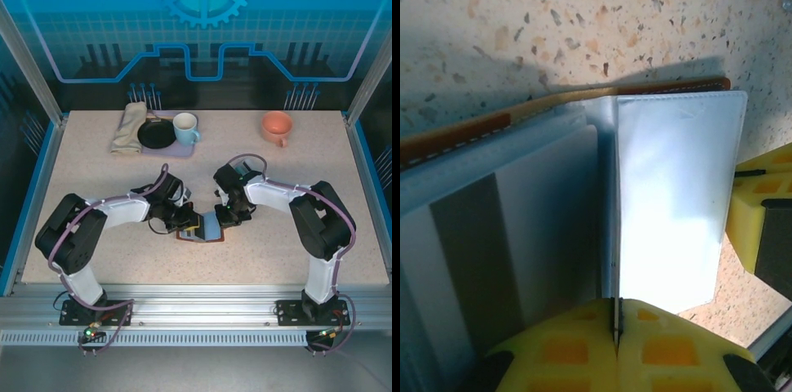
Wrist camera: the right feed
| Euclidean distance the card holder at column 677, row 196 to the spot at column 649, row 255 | 2.5 centimeters |
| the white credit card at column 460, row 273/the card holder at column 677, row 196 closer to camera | the white credit card |
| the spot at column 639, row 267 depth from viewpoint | 12.6 centimeters |
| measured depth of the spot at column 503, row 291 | 8.0 centimeters |
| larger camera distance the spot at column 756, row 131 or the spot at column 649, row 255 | the spot at column 756, row 131 |
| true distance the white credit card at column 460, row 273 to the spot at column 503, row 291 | 1.4 centimeters |
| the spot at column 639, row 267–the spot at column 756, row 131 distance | 9.4 centimeters |
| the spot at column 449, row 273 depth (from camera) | 6.7 centimeters |
